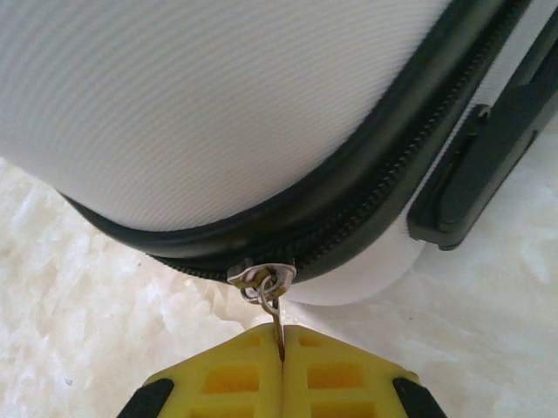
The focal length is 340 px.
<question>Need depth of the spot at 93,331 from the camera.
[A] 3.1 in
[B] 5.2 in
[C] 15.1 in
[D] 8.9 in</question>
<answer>[D] 8.9 in</answer>
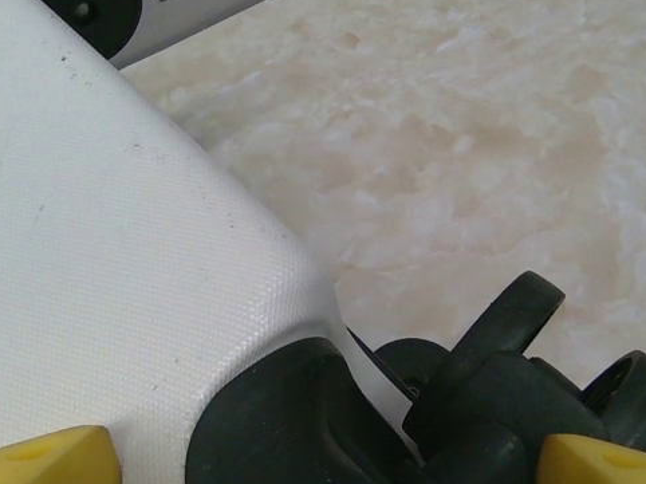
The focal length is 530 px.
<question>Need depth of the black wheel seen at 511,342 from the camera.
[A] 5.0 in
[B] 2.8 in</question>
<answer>[A] 5.0 in</answer>
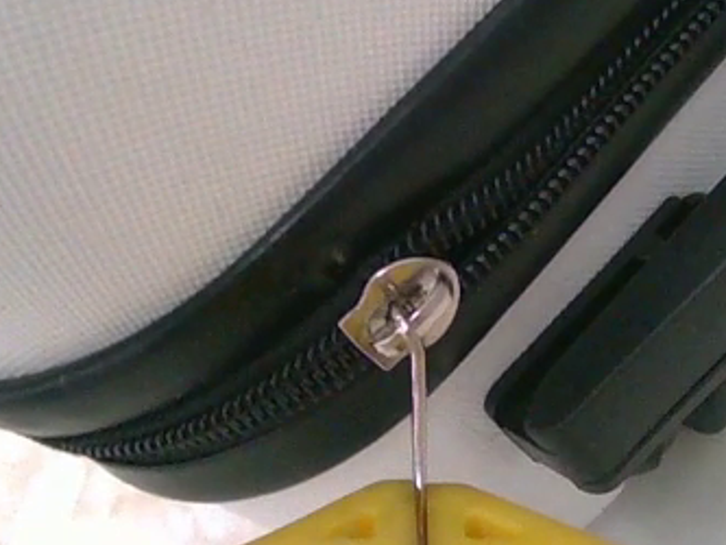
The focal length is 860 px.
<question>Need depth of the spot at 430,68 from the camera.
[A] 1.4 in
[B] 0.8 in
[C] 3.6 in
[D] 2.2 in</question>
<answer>[C] 3.6 in</answer>
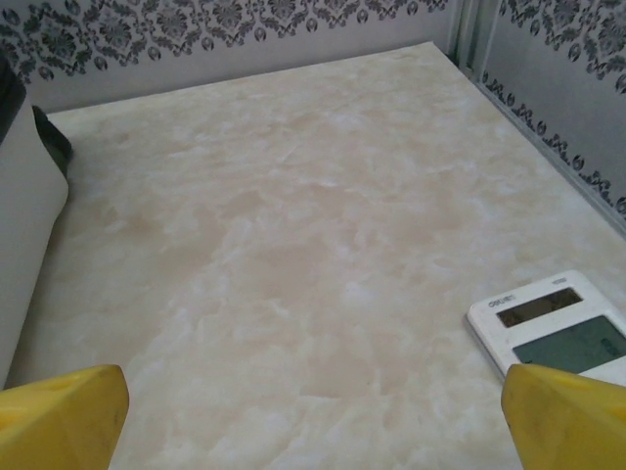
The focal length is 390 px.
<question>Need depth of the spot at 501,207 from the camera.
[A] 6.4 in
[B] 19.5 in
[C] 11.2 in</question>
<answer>[C] 11.2 in</answer>
